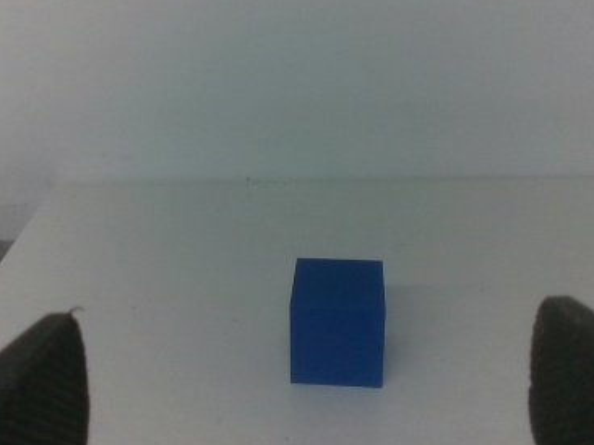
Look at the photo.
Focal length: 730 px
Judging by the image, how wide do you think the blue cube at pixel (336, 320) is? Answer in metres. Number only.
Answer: 0.050
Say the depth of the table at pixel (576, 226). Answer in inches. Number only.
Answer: 22.2
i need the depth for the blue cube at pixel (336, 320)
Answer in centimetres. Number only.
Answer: 38.3
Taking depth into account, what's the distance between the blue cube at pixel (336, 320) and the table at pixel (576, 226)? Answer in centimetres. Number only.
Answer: 26.9
